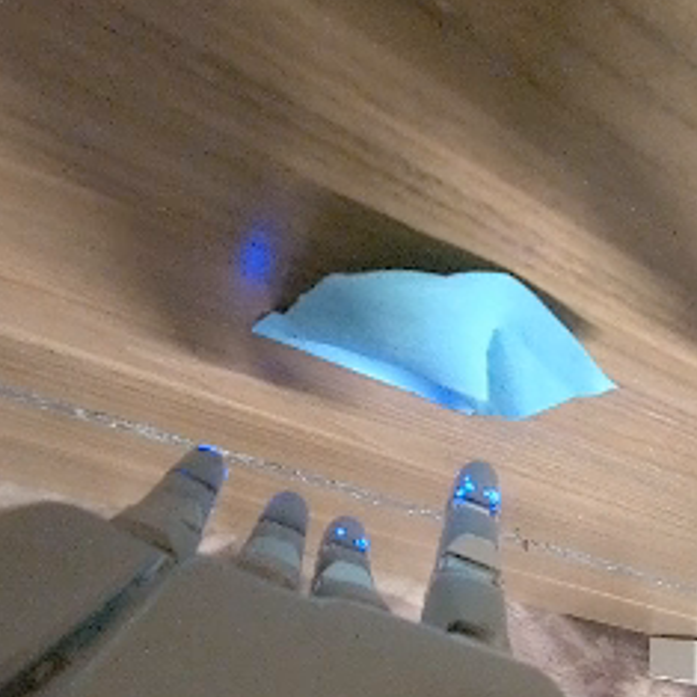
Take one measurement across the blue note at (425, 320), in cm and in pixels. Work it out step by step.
Real span: about 7.2 cm
Edges: (321, 281), (607, 390)
Apparent span = sqrt((607 - 321)^2 + (390 - 281)^2) = 306 px
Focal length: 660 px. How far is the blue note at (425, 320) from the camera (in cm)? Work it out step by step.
Distance = focal length * real span / apparent span = 660 * 7.2 / 306 = 15.5 cm
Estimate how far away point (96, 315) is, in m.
0.20
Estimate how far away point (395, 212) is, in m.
0.13
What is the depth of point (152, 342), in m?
0.21
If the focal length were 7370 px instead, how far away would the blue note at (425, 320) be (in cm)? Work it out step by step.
Distance = focal length * real span / apparent span = 7370 * 7.2 / 306 = 173.4 cm
